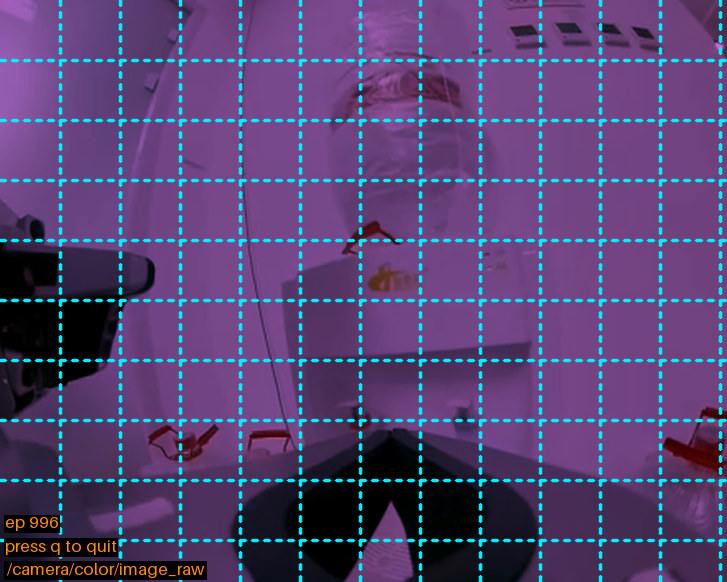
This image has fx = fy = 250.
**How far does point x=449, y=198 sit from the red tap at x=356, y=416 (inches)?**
11 in.

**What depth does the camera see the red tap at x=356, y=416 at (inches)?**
9 in.

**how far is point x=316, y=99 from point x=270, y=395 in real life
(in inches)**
36 in.

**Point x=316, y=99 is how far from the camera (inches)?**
27 in.

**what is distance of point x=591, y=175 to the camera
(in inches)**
13 in.

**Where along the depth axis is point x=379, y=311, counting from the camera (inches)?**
10 in.

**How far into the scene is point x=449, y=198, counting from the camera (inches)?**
11 in.

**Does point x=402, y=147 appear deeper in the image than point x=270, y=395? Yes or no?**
No.

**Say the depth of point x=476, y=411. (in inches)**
9 in.

